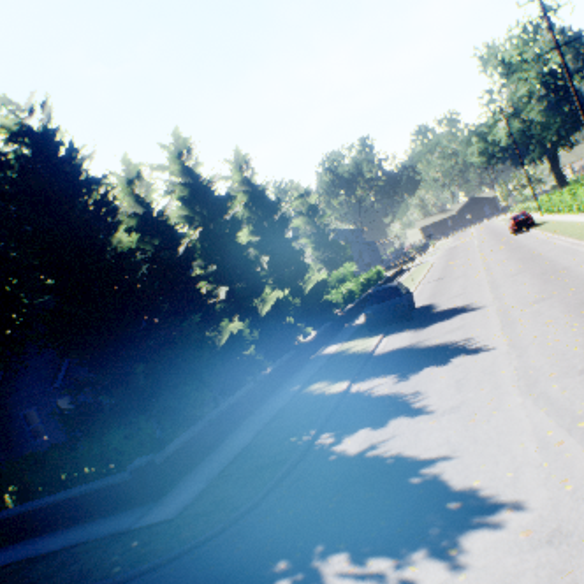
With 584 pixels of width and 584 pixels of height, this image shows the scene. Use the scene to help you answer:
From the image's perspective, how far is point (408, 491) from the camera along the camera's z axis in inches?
305

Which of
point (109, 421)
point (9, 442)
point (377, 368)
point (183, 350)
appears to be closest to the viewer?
point (109, 421)

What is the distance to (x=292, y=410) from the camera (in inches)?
603

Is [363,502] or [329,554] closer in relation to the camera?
[329,554]

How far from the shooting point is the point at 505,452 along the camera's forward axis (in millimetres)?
7700

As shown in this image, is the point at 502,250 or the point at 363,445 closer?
the point at 363,445

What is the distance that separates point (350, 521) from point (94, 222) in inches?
441

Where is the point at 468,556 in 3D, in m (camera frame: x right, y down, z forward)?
(1.83, 2.74, 5.69)

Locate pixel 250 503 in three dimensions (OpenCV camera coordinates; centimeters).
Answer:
(-70, 364, 953)

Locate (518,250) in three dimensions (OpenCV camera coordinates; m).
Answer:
(13.98, -2.48, 34.52)

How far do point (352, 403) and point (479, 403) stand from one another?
4315 mm

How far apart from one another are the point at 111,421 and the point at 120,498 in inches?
103

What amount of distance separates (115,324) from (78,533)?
5448 mm

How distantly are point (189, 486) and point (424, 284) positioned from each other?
28.3 meters

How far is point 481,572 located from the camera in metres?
5.36

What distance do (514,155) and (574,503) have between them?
78.7 meters

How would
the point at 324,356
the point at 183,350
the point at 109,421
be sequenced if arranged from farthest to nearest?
the point at 324,356, the point at 183,350, the point at 109,421

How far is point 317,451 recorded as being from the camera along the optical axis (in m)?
11.3

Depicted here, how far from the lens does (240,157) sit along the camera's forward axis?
2945cm

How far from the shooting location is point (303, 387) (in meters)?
18.0

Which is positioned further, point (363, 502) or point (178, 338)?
point (178, 338)

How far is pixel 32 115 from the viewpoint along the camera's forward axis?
15604 millimetres

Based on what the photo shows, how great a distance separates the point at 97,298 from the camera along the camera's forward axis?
15664 millimetres
